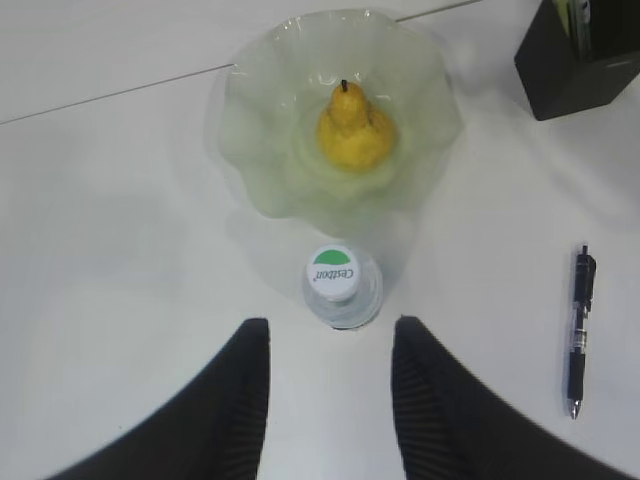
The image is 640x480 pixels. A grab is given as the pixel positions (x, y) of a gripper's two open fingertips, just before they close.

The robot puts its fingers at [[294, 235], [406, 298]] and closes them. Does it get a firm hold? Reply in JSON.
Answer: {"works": true}

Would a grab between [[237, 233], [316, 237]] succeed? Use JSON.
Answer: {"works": false, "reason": "finger_hits_object"}

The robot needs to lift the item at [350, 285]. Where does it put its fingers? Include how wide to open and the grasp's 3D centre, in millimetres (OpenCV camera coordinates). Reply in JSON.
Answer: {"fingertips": [[299, 314], [385, 266]], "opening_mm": 63, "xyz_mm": [14, 42, 313]}

